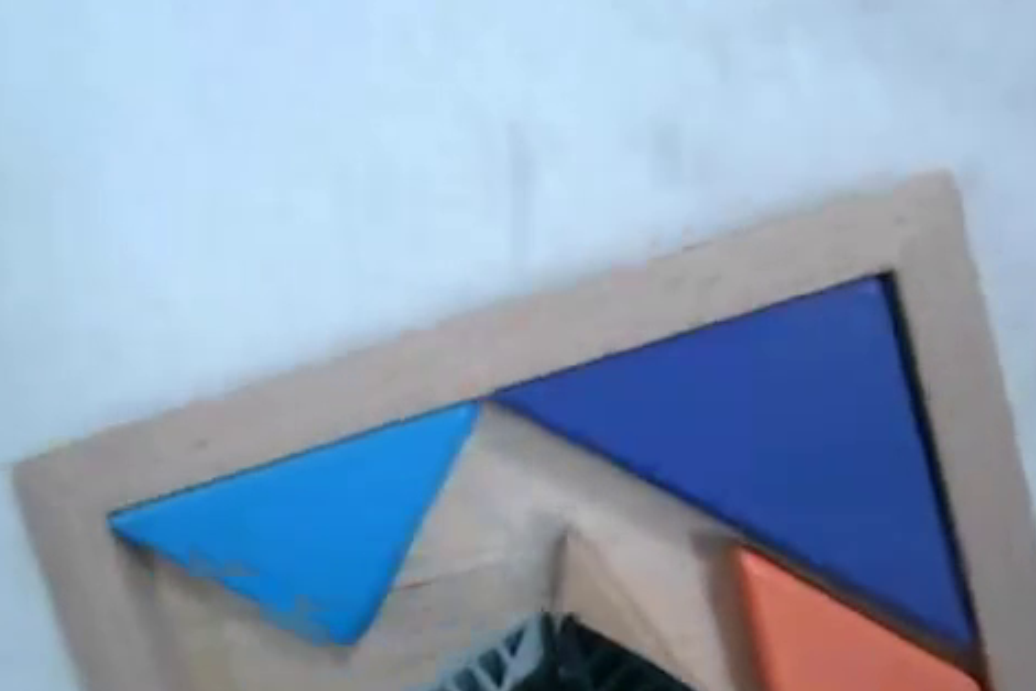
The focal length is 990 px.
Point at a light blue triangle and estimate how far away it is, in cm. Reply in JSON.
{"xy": [306, 535], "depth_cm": 12.0}
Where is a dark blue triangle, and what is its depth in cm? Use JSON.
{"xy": [770, 417], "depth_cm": 11.8}
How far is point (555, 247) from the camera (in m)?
0.125
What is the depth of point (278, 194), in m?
0.125
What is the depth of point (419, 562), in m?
0.127
